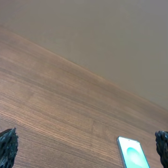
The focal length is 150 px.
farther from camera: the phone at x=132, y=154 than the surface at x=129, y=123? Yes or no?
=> No.
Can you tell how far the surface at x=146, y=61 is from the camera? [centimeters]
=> Estimated at 59.0 centimeters.
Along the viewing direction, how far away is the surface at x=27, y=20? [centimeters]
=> The camera is 55.8 centimeters from the surface at x=27, y=20.
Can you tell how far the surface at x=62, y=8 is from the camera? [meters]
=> Depth: 0.526 meters.
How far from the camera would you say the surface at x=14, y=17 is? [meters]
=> Close to 0.555 meters.
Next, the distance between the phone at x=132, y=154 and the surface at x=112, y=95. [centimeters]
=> The distance is about 24.0 centimeters.
